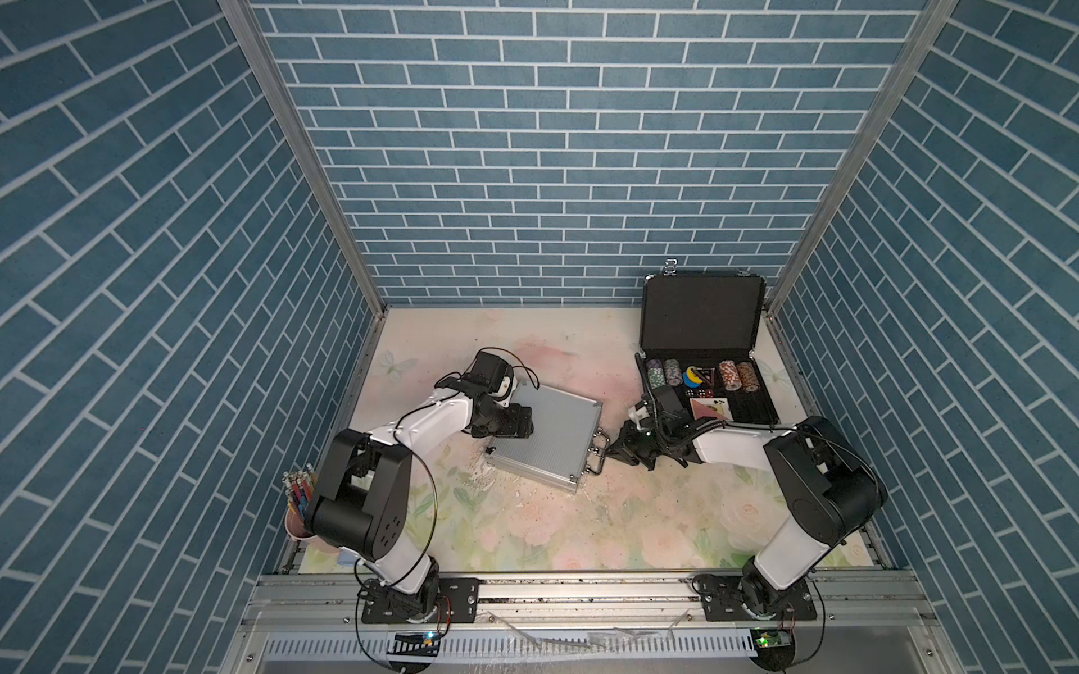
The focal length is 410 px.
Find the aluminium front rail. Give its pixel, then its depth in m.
(276, 605), 0.761 m
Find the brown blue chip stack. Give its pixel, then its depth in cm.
(749, 381), 102.2 cm
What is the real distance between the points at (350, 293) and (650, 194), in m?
0.84
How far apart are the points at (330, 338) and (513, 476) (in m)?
0.56
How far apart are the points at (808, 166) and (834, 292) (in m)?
0.30
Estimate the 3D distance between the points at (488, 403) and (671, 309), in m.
0.55
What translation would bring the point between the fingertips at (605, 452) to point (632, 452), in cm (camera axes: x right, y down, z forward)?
4.5, -2.2, -8.9
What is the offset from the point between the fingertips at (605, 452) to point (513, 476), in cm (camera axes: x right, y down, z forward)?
-20.4, 4.6, -2.0
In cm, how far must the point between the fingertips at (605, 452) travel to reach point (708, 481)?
23.1
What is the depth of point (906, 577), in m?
0.80
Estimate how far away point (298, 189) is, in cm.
89.5
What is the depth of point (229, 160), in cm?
70.7
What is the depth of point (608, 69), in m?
0.79
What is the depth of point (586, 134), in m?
0.88
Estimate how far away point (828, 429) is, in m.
0.52
